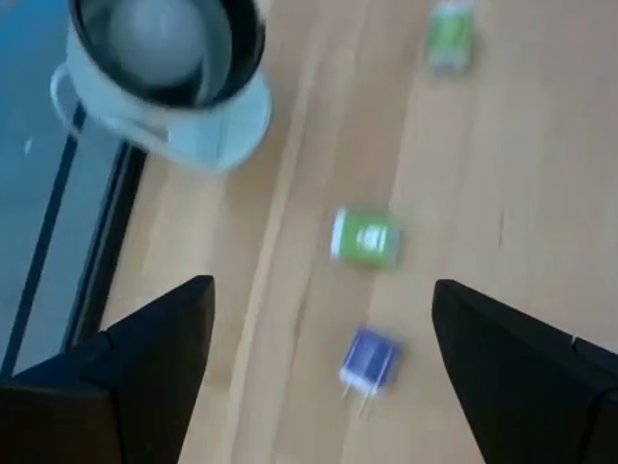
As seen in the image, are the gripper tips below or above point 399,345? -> above
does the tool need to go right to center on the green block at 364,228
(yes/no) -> yes
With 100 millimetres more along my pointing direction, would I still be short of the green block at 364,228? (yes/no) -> yes
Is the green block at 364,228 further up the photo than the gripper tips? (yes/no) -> yes
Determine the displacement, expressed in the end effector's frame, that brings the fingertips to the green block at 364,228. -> right 43 millimetres / down 50 millimetres / forward 175 millimetres
